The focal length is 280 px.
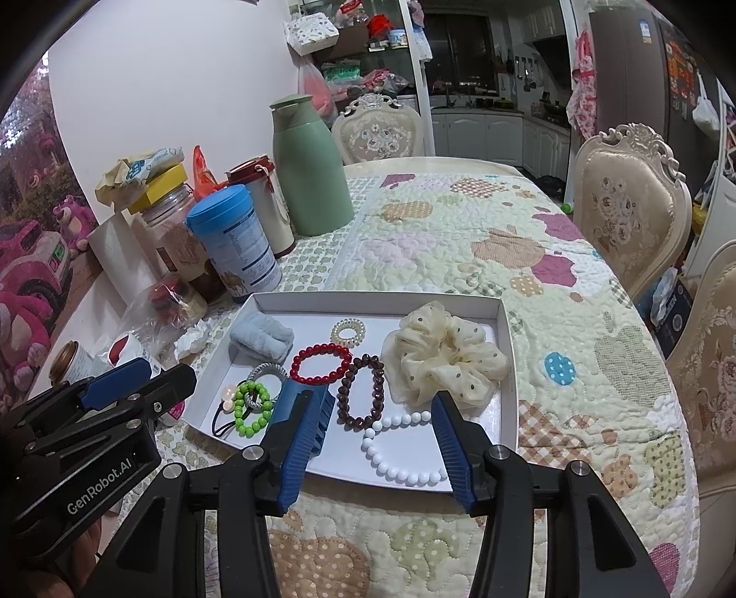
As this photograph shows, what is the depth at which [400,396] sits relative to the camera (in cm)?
27.3

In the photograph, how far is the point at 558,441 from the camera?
0.680 feet

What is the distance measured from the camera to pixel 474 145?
2.600 meters

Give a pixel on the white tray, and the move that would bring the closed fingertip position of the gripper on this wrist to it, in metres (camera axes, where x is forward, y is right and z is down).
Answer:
[505,368], offset (0.115, 0.126, 0.003)

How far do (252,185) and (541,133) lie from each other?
2.962m

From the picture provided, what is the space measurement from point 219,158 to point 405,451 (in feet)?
2.718

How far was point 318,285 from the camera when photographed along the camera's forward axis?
0.423 m

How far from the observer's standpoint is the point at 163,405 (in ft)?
0.351

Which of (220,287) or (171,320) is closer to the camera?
(171,320)

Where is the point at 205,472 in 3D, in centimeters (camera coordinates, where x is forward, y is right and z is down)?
(6.9, -5.1, 4.5)

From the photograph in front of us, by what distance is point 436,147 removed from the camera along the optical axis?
2.704m

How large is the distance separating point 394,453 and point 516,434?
107 mm

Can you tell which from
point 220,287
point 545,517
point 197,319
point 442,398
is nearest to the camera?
point 442,398

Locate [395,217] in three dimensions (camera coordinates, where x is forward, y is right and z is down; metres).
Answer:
(0.527, 0.050, -0.215)

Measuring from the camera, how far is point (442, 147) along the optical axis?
2697 mm

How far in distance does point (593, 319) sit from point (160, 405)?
43.5 cm

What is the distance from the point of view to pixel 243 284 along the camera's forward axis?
40.6 cm

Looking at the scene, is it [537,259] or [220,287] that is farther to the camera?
[220,287]
